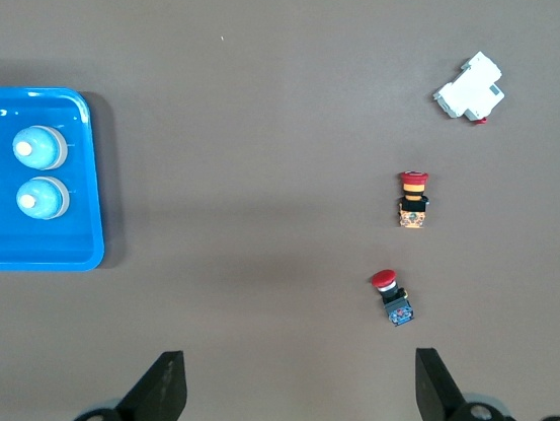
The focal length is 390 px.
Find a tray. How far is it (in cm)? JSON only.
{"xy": [66, 242], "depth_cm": 60.2}
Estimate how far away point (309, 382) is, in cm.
63.3
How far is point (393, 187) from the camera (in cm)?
57.2
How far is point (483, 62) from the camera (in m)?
0.51
